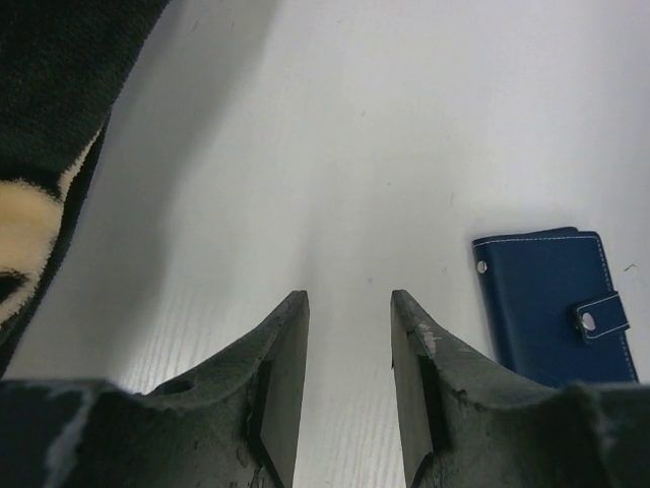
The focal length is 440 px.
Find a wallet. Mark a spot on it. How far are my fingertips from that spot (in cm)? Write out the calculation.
Where the fingertips would meet: at (349, 300), depth ≈ 14.9 cm
Wallet: at (559, 324), depth ≈ 23.9 cm
Ahead = object depth - fingertip depth = 23.9 - 14.9 = 9.0 cm
Right of the fingertips ≈ 11.4 cm
Down from the fingertips ≈ 2.5 cm
Straight-line distance = √(ahead² + right² + down²) = √(9.0² + 11.4² + 2.5²) = 14.7 cm
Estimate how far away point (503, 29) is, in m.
0.299
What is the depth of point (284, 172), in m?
0.245
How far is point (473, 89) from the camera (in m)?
0.283
